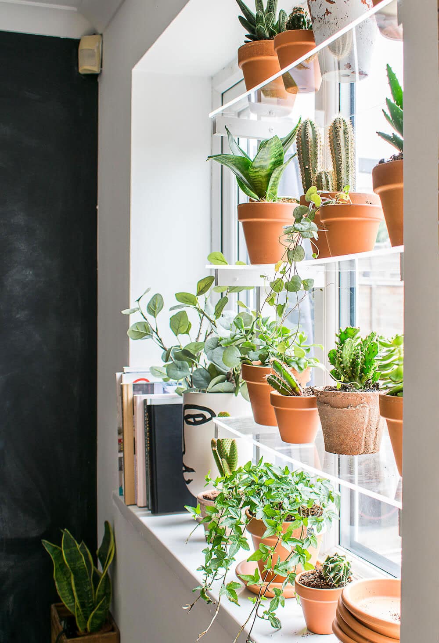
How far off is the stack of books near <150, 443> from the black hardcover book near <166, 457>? Roughly 0.04 m.
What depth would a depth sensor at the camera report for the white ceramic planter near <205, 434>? It's 1.66 m away.
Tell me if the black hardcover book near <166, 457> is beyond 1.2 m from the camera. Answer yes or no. yes
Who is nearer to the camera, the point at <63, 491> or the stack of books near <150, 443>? The closer one is the stack of books near <150, 443>.
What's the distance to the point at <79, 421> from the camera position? It's about 2.20 m away.
